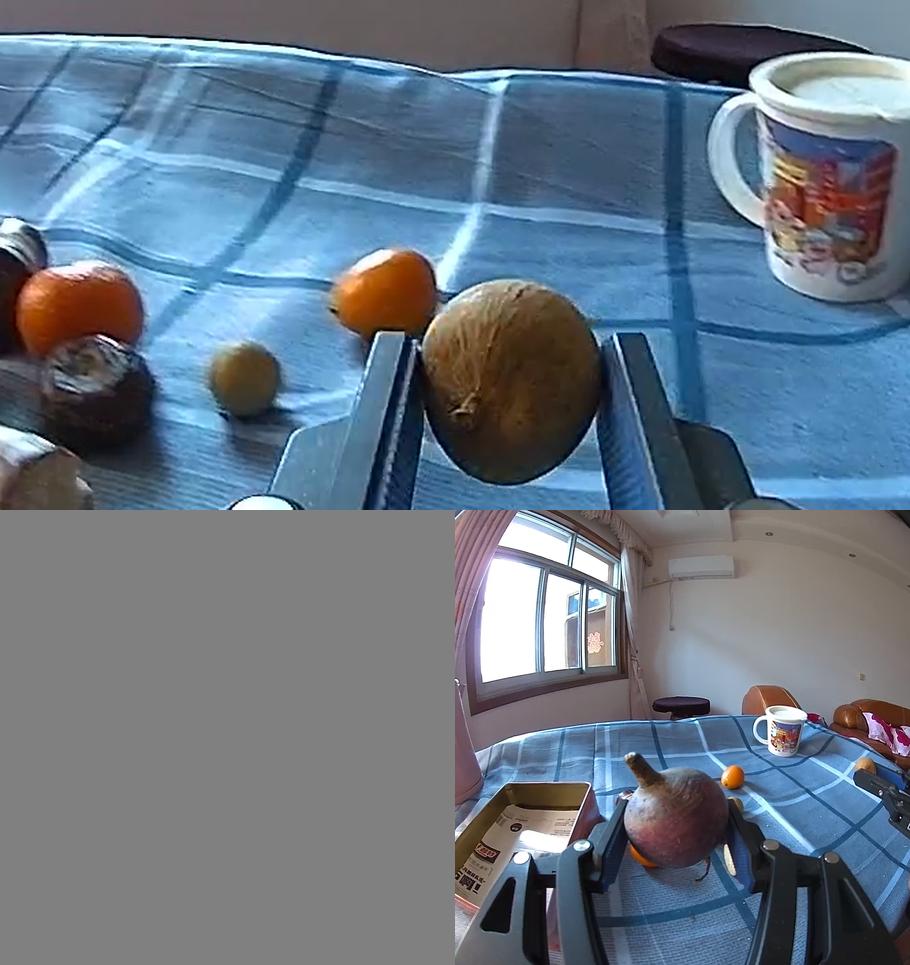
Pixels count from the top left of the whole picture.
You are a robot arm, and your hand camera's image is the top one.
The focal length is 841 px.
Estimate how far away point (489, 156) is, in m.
0.466
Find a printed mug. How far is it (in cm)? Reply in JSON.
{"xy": [842, 177], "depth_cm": 33.7}
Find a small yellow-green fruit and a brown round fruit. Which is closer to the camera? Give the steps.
Small yellow-green fruit: pixel (243, 378), depth ≈ 25.4 cm
Brown round fruit: pixel (514, 403), depth ≈ 10.5 cm
Compare the depths: 10.5 < 25.4
Answer: brown round fruit
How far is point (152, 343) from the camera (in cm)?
29.9
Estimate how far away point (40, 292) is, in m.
0.259
